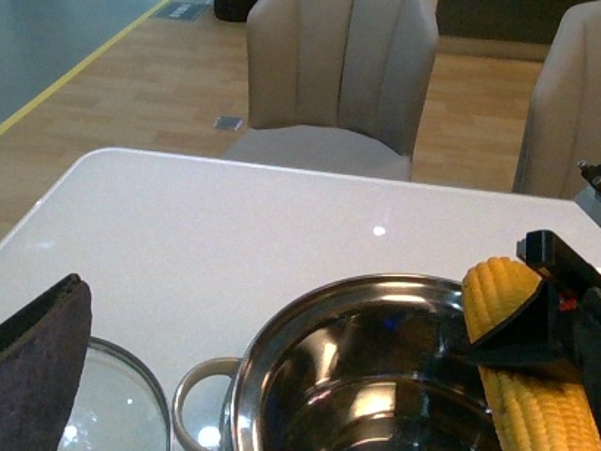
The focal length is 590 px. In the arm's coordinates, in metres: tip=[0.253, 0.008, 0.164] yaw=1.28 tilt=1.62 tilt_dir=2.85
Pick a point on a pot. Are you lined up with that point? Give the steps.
Pot: pixel (357, 417)
Spot straight below the gripper: below the image
Gap right in the image: about 0.059 m
Gap up in the image: about 0.218 m
Image right, in the arm's axes = (cos(yaw), sin(yaw)) = (cos(1.28), sin(1.28)) = (0.287, 0.958)
Image up, in the arm's axes = (-sin(yaw), cos(yaw)) = (-0.958, 0.287)
Move = gap right * image right + gap up * image up = 0.059 * (0.287, 0.958) + 0.218 * (-0.958, 0.287) = (-0.192, 0.119) m
New position = tip + move = (0.253, 0.008) + (-0.192, 0.119) = (0.061, 0.127) m
Distance to move = sqrt((-0.192)^2 + 0.119^2) = 0.226 m
Lined up (within 0.02 m)? 0.226 >= 0.02, so no
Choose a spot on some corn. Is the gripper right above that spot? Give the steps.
Corn: pixel (547, 432)
Spot straight below the gripper: below the image
Gap right in the image: about 0.123 m
Gap up in the image: about 0.107 m
Image right, in the arm's axes = (cos(yaw), sin(yaw)) = (cos(1.28), sin(1.28)) = (0.287, 0.958)
Image up, in the arm's axes = (-sin(yaw), cos(yaw)) = (-0.958, 0.287)
Move = gap right * image right + gap up * image up = 0.123 * (0.287, 0.958) + 0.107 * (-0.958, 0.287) = (-0.067, 0.149) m
New position = tip + move = (0.253, 0.008) + (-0.067, 0.149) = (0.186, 0.157) m
Distance to move = sqrt((-0.067)^2 + 0.149^2) = 0.163 m
Lined up (within 0.02 m)? 0.163 >= 0.02, so no
